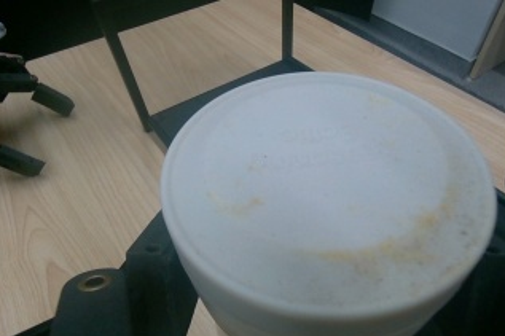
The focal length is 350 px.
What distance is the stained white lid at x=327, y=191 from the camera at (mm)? 64 millimeters
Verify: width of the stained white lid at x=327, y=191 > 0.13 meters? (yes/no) no
